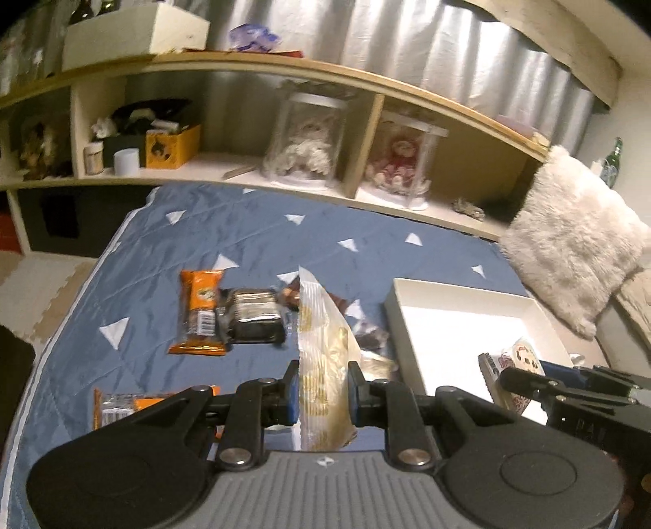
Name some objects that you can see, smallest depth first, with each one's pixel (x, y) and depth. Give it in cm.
1. orange snack package: [199, 332], 30.3 cm
2. black wrapped snack: [250, 315], 33.6 cm
3. brown wrapped snack: [290, 296], 40.7 cm
4. white storage box: [440, 332], 43.8 cm
5. white cup: [126, 161], 55.2 cm
6. orange box: [163, 151], 59.2 cm

